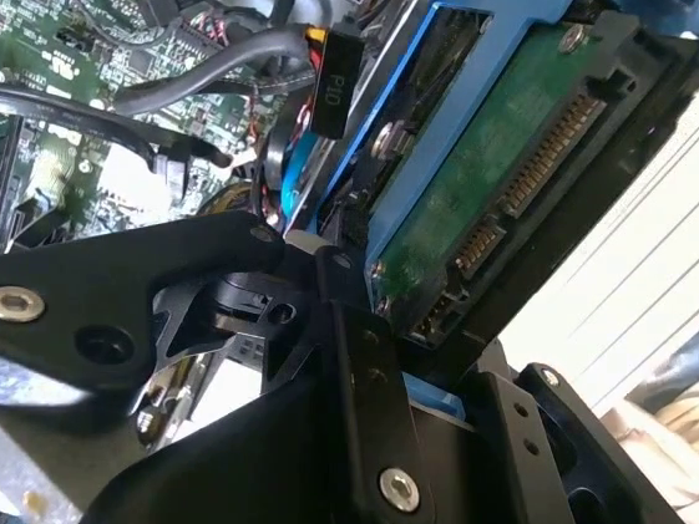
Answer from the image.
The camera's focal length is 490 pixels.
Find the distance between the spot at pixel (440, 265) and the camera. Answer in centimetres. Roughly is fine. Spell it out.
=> Ten centimetres
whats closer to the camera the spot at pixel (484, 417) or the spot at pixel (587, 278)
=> The spot at pixel (484, 417)
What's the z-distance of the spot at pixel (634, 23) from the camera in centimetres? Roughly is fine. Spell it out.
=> Seven centimetres
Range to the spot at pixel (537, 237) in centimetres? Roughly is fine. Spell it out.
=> Nine centimetres
